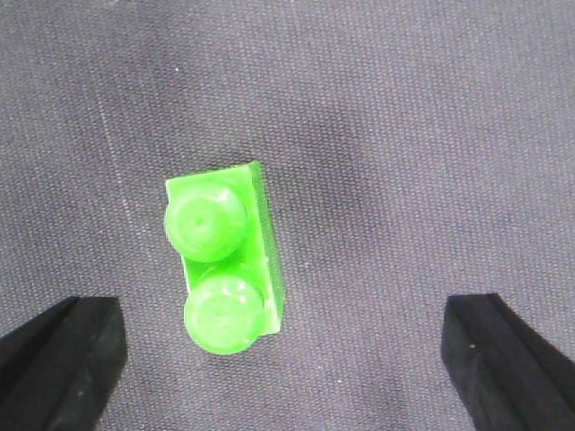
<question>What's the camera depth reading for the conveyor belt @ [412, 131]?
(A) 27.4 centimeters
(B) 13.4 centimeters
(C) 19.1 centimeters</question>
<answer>C</answer>
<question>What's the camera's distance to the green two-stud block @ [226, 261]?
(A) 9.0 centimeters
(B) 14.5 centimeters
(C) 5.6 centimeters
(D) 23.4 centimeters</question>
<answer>B</answer>
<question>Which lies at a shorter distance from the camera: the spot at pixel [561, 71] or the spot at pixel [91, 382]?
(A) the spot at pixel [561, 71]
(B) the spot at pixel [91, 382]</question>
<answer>B</answer>
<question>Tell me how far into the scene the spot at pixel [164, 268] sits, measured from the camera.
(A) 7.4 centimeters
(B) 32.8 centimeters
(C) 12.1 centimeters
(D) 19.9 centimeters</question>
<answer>D</answer>
